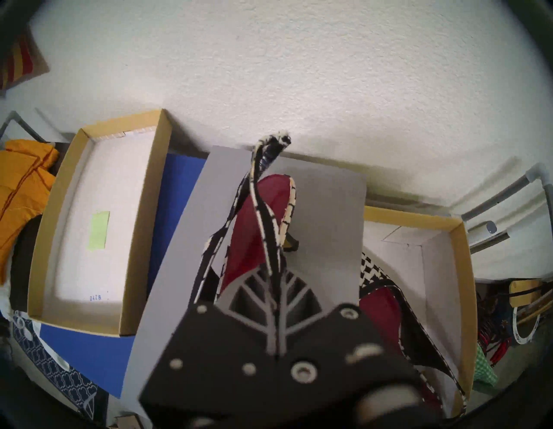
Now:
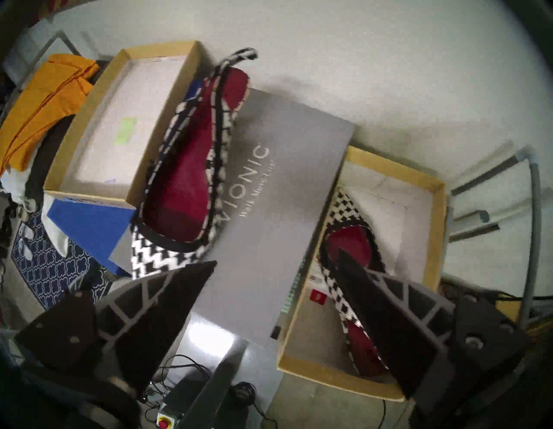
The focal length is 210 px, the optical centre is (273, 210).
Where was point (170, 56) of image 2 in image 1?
[136, 129]
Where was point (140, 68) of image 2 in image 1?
[104, 147]
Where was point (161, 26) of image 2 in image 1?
[119, 95]
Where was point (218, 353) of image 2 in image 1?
hidden
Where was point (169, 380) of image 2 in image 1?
out of view
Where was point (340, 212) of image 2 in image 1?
[362, 275]
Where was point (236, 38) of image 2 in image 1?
[209, 102]
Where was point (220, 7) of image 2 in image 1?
[184, 69]
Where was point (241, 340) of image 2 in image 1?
hidden
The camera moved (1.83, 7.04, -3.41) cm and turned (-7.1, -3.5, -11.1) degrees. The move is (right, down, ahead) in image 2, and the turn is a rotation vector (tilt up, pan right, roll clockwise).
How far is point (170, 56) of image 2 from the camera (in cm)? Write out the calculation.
Match in image 1: (136, 129)
Lens distortion: too large to triangulate
Estimated depth ~ 31.7 cm
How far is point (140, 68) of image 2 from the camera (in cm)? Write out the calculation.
Match in image 1: (104, 147)
Lens distortion: too large to triangulate
Estimated depth ~ 32.3 cm
